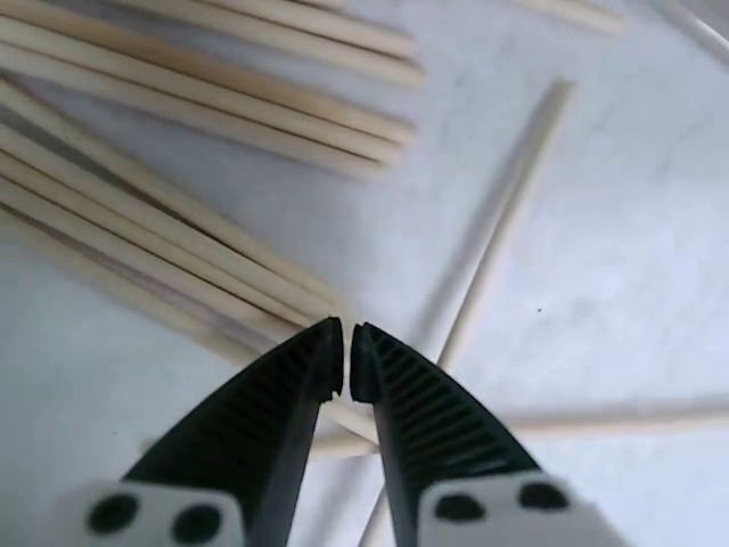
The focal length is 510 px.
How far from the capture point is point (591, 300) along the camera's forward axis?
0.485 feet

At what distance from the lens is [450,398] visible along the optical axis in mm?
100

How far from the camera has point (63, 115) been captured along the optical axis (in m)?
0.128

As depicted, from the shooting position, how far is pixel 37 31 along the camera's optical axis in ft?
0.408

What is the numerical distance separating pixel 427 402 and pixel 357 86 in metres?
0.084

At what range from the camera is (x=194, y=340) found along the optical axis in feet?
0.450

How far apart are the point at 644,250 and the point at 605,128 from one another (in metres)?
0.036

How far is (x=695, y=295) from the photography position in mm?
151

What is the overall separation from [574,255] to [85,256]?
0.131m

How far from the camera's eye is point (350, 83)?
0.135 m

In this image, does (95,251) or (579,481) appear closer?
(95,251)

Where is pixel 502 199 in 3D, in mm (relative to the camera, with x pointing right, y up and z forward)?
(36, 20, 142)

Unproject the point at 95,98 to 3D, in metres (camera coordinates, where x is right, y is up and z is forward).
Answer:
(-0.069, 0.044, 0.129)

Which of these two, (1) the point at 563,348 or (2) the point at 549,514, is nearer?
(2) the point at 549,514

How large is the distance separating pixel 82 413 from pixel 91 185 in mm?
60

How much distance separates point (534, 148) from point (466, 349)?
0.193ft

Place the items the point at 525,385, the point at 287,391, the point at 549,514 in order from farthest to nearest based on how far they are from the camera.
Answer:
the point at 525,385 → the point at 287,391 → the point at 549,514

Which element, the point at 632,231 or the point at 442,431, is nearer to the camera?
the point at 442,431

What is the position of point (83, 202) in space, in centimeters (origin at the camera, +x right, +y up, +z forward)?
(-7.3, 1.8, 13.0)

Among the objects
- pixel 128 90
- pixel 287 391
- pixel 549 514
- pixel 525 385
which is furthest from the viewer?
pixel 525 385

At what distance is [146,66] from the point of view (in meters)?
0.128

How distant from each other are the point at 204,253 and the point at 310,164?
0.036 metres

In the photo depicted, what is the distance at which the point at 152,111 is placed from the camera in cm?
13.0
